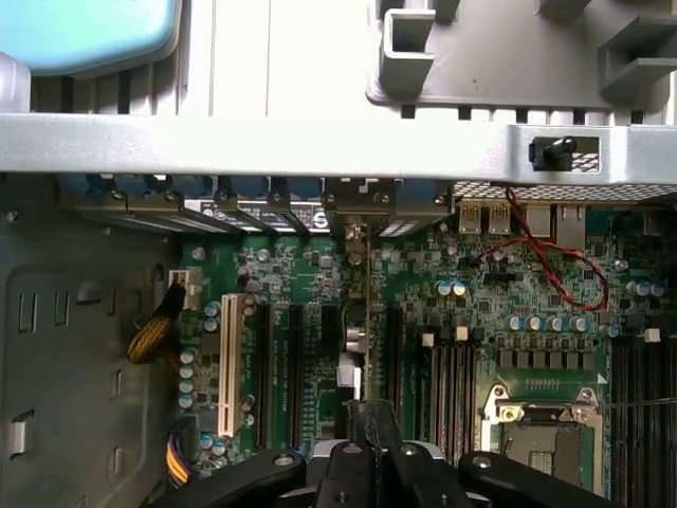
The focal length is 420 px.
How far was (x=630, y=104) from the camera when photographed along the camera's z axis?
11.09 inches

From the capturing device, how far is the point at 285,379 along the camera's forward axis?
265 millimetres

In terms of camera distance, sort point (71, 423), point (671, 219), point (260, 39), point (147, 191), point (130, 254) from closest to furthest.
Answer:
point (147, 191) → point (71, 423) → point (130, 254) → point (671, 219) → point (260, 39)

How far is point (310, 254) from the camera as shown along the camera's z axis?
268mm

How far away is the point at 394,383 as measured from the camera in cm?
26.1

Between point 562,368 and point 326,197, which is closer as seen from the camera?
point 326,197

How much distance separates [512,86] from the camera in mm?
282

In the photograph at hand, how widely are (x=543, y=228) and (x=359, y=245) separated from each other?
110 millimetres

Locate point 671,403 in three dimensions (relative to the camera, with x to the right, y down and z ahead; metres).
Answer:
(0.211, 0.092, 0.261)

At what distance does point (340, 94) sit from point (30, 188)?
200 millimetres

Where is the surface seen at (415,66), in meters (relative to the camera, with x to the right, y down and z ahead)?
(0.047, -0.118, 0.253)

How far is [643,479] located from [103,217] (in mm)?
341

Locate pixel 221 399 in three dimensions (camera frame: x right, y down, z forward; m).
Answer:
(-0.070, 0.085, 0.252)

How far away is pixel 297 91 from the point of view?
28.7 cm

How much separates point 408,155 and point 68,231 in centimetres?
13.9

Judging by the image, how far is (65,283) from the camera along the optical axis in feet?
0.546

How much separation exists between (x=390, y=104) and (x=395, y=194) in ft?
0.508

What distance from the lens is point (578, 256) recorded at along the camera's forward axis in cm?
26.2

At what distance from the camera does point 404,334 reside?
0.265 meters

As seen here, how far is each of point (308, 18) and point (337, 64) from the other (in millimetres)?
39

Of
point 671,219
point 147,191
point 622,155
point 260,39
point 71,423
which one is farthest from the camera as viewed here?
point 260,39

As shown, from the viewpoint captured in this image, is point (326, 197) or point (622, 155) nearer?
point (622, 155)

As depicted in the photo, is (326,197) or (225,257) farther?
(225,257)
